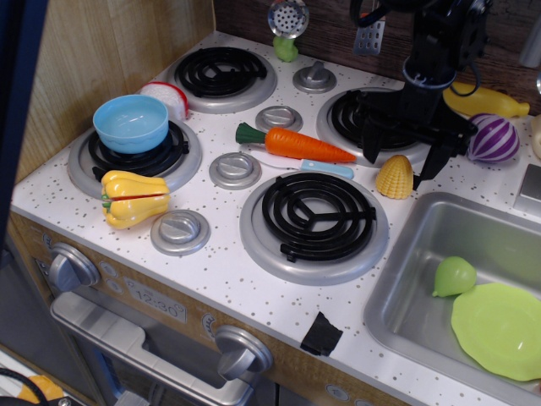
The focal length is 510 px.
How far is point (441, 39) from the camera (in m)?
0.367
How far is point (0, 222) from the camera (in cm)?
15.4
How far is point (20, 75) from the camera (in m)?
0.137
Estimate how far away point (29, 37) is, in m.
0.134
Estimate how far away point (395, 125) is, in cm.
45.2
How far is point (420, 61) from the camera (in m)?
0.388
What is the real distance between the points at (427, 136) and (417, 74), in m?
0.068
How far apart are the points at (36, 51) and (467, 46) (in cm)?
30.8
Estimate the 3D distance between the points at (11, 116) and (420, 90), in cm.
33.1
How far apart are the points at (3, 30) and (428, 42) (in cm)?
31.3
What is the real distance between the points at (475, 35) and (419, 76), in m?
0.049
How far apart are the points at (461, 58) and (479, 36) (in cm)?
2.0
